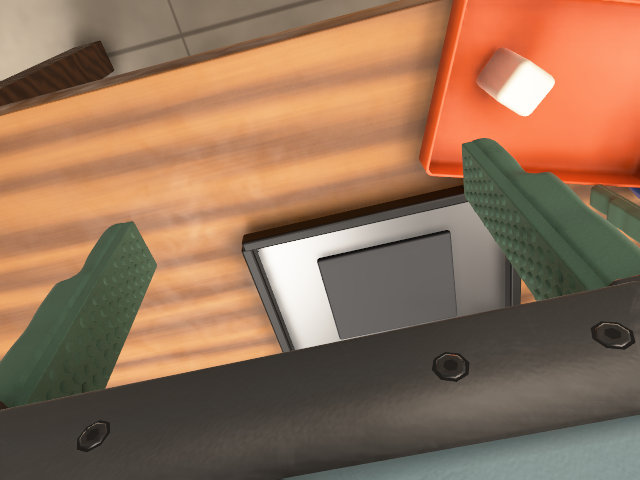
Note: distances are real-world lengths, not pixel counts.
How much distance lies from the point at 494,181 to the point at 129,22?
113.2 cm

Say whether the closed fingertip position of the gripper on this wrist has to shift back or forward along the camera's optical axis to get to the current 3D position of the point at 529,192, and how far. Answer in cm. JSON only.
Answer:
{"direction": "back", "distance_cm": 4.3}

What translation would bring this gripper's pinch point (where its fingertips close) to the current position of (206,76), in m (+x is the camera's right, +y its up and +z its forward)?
(-0.087, 0.125, 0.218)

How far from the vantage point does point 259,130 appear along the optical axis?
1.305ft

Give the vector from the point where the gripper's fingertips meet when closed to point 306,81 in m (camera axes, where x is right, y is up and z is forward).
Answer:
(-0.004, 0.123, 0.225)

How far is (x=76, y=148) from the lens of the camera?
398 mm

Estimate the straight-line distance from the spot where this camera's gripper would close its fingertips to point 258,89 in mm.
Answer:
259

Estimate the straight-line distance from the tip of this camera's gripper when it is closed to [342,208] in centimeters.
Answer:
29.6

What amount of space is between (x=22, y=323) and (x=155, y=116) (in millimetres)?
306

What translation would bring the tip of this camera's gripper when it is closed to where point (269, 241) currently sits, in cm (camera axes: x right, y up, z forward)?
(-4.2, -1.2, 28.0)

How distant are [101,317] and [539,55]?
38.9 cm

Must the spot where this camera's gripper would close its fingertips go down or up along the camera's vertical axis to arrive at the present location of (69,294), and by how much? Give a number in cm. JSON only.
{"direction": "down", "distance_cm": 2.6}

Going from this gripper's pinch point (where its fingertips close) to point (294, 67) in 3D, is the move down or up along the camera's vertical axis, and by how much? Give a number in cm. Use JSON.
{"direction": "up", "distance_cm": 13.2}

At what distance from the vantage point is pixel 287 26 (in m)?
1.04

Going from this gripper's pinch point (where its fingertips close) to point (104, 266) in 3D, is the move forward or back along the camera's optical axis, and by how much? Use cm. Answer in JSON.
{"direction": "back", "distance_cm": 2.3}

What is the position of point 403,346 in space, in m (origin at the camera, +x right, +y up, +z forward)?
(0.012, -0.015, 0.063)

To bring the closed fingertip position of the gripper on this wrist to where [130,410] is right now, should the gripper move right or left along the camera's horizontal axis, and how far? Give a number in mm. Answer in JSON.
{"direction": "left", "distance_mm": 21}

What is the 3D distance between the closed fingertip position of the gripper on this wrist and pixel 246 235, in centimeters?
29.7

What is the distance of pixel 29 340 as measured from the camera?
0.349 feet

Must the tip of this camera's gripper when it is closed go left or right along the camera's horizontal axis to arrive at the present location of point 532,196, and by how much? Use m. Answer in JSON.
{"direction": "right", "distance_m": 0.058}
